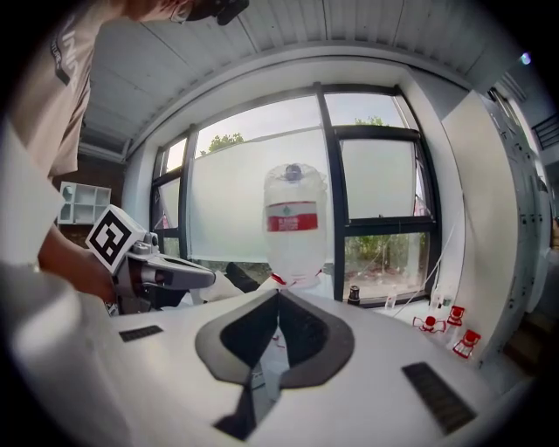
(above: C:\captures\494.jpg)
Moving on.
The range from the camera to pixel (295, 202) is 43 centimeters.
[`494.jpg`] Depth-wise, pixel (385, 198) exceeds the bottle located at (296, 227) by 49 centimeters.
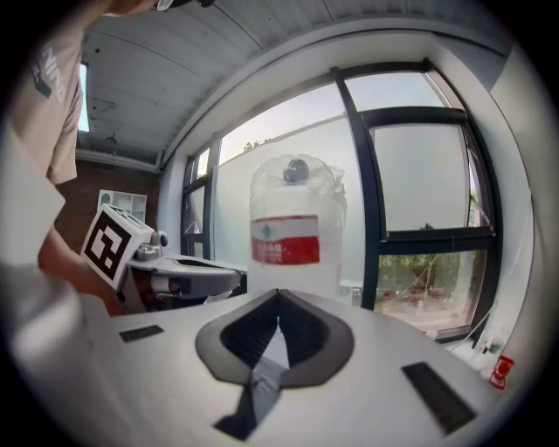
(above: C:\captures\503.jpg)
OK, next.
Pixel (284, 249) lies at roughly 26 centimeters from the camera.
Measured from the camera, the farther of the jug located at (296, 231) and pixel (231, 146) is pixel (231, 146).
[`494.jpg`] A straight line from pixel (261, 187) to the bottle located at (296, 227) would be 86 centimeters long.
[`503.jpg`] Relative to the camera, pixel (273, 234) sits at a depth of 27 centimeters.
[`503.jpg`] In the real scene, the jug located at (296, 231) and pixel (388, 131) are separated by 101 centimeters, point to point.
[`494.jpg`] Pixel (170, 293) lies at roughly 17 centimeters from the camera.
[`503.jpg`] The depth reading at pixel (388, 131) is 62 centimeters.
